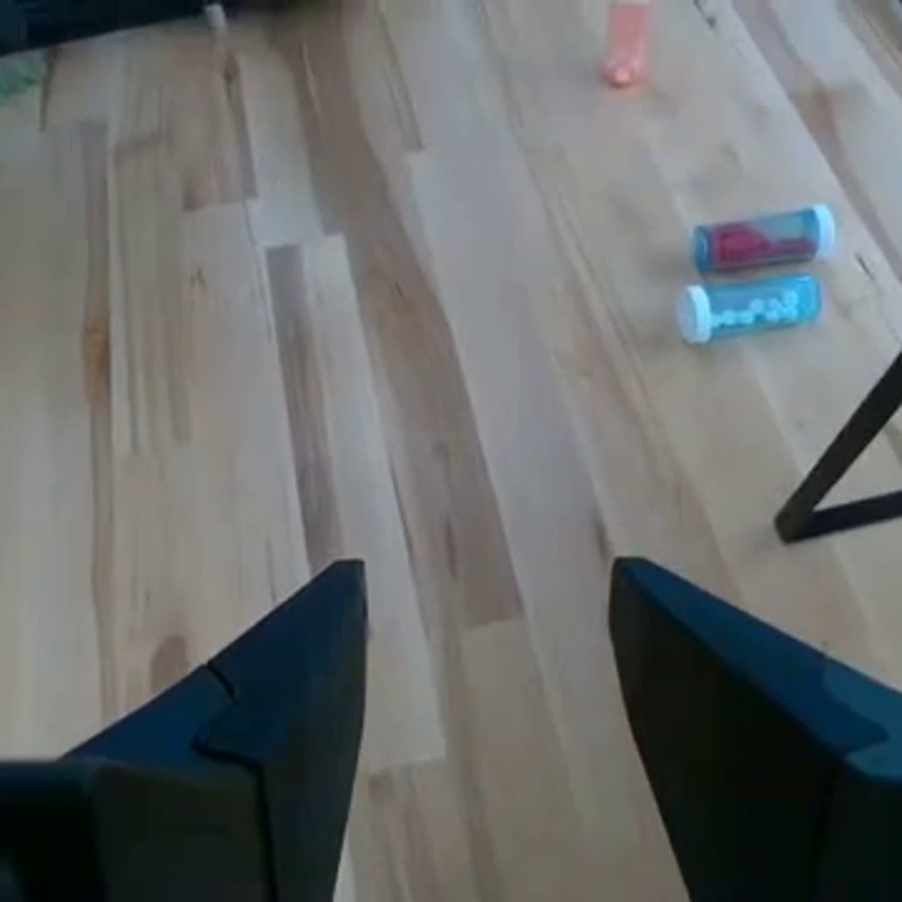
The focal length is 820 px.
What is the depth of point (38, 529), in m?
0.38
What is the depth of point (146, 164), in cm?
48.6
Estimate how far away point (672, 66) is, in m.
0.49
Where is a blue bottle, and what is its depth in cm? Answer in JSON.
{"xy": [722, 311], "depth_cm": 39.1}
